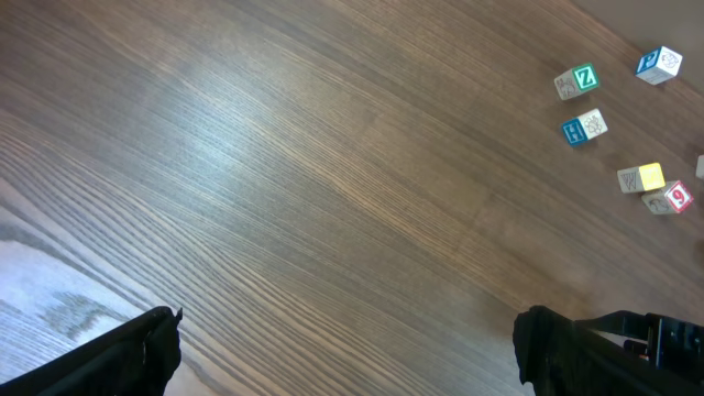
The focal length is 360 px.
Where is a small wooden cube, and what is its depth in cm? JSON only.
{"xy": [668, 199], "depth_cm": 42.6}
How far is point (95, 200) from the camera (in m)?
0.367
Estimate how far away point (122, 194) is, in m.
0.371
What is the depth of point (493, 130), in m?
0.437
